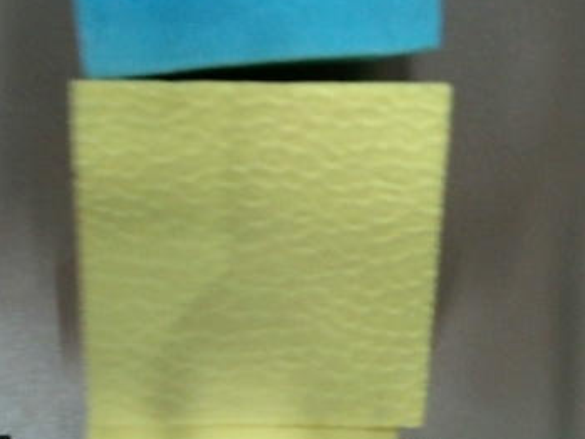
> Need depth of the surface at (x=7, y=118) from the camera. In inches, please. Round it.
About 6 inches
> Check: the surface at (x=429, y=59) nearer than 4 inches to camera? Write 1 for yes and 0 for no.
0
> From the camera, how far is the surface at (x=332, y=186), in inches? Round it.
About 4 inches
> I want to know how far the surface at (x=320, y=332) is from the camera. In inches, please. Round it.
About 4 inches
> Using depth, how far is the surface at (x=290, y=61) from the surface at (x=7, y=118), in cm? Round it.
About 8 centimetres
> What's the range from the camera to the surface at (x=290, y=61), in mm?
About 108 millimetres
